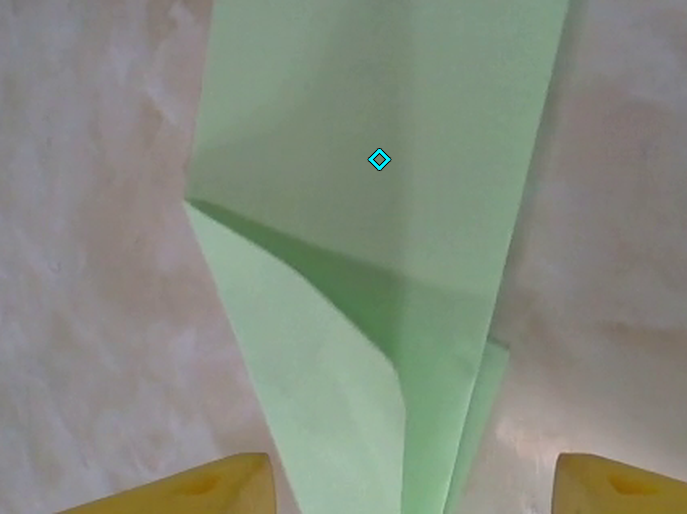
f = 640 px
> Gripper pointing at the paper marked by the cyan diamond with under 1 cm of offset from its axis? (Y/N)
N
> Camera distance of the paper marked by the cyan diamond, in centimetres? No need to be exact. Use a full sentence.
The z-distance from the camera to the paper marked by the cyan diamond is 14 cm.
